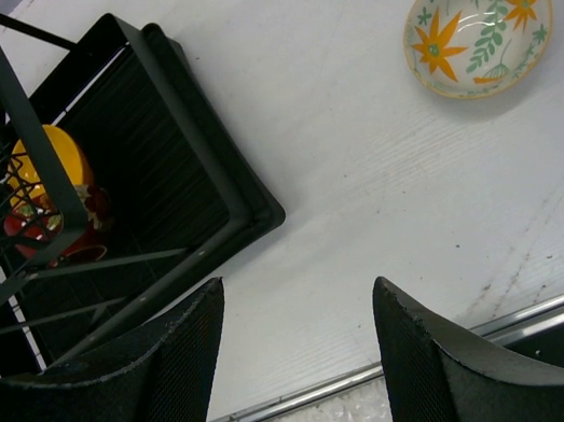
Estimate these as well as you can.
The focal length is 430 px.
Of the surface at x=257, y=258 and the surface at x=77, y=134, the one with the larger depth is the surface at x=77, y=134.
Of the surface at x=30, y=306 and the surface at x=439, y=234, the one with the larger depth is the surface at x=30, y=306.
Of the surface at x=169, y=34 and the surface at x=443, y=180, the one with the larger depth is the surface at x=169, y=34.
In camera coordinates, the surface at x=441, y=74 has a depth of 40.5 centimetres.
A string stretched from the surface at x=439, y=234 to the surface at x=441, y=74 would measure 15.6 centimetres.
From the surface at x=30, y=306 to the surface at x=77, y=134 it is 26.3 centimetres.
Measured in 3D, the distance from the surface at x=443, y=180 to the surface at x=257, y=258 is 23.0 centimetres.
